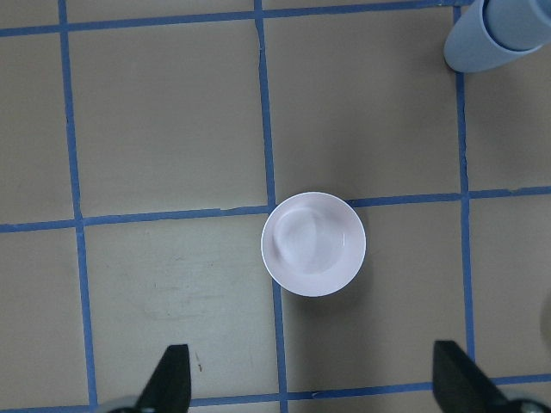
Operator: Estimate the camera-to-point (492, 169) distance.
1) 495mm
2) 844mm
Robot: 1
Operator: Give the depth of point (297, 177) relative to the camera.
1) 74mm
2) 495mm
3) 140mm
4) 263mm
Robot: 2
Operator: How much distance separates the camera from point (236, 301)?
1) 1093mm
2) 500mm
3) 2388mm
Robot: 2
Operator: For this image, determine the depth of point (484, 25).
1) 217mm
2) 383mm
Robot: 2
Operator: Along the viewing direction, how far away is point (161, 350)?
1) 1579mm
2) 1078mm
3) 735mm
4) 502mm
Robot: 4
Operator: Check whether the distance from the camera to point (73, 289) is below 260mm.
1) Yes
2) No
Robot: 2
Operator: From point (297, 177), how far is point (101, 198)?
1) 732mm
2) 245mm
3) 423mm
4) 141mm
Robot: 2
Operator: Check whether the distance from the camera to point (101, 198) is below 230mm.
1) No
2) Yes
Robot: 1
